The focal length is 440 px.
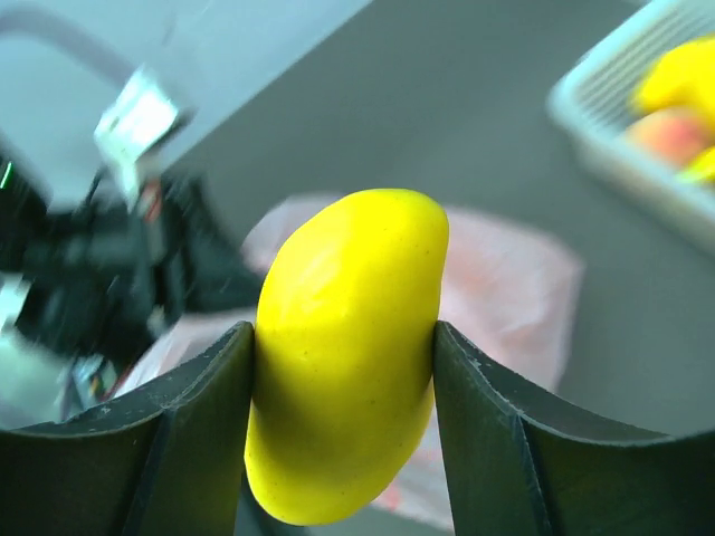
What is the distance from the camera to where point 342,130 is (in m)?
0.613

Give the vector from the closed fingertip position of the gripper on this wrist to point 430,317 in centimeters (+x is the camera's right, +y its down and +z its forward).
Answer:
(2.7, -0.6, -1.1)

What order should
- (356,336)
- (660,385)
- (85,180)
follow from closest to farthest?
1. (356,336)
2. (660,385)
3. (85,180)

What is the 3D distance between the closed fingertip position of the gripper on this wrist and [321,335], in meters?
0.031

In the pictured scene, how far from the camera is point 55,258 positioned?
0.973ft

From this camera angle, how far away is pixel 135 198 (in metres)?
0.290

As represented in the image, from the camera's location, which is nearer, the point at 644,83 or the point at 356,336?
the point at 356,336

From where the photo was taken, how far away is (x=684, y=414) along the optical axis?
14.36 inches

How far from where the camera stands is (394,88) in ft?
2.024

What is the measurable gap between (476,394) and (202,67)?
755 millimetres

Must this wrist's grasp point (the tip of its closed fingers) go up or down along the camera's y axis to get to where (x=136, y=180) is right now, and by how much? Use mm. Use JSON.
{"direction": "up", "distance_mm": 80}

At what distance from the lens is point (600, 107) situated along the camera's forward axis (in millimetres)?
445

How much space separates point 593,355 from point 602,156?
0.188 m

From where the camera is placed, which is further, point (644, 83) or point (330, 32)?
point (330, 32)

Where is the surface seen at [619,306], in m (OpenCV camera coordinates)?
(0.250, 0.033, 0.414)

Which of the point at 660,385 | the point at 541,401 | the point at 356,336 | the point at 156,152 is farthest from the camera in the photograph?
the point at 660,385

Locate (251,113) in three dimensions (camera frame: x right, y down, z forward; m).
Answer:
(-0.166, -0.250, 0.688)

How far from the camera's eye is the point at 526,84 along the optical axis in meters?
0.552

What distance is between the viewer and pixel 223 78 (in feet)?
2.393

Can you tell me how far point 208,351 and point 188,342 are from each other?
262mm

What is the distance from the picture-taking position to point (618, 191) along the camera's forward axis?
451mm

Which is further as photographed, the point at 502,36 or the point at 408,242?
the point at 502,36

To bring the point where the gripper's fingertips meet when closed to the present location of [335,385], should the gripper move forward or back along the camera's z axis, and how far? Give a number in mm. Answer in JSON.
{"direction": "back", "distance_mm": 28}

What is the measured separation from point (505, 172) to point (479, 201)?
48 mm

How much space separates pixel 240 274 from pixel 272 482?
205 mm

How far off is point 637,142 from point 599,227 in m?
0.089

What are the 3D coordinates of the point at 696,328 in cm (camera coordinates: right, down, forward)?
(30.4, 5.1, 38.8)
